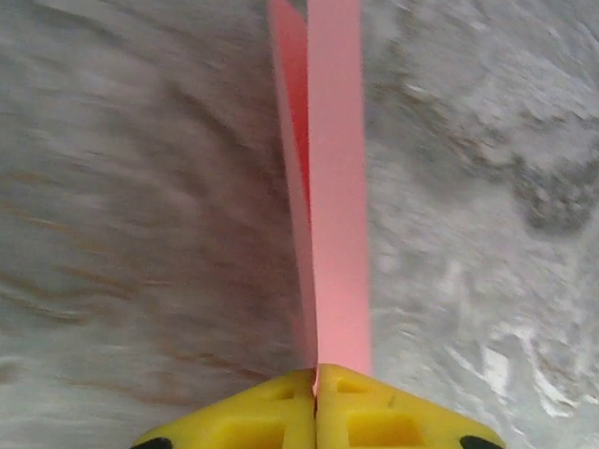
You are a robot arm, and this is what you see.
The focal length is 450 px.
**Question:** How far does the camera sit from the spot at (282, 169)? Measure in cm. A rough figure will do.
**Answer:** ~17 cm

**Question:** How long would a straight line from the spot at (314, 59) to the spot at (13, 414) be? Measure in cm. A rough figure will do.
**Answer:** ~15 cm

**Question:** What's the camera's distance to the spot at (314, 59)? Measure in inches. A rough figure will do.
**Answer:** ~7 in

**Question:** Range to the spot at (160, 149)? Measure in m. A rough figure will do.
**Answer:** ~0.14 m

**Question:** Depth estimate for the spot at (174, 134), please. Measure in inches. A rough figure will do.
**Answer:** ~6 in

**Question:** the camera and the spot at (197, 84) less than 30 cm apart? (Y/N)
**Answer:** Y

